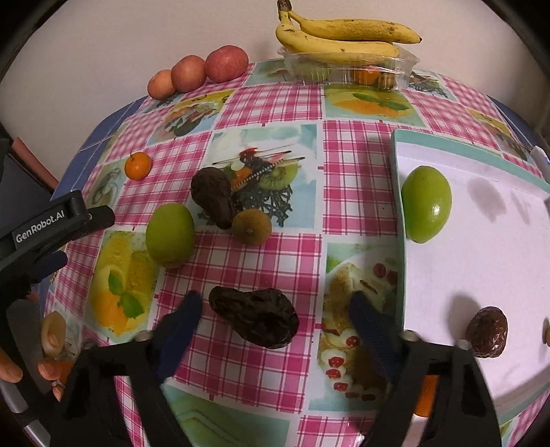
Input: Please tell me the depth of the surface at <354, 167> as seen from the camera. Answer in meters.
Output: Depth: 0.161 m.
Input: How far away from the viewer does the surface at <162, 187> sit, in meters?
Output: The depth is 0.199 m.
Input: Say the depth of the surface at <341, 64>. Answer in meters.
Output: Close to 0.183 m.
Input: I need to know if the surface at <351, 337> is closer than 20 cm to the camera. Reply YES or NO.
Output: YES
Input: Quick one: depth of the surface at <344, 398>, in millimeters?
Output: The depth is 96 mm.
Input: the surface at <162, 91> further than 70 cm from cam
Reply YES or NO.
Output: NO
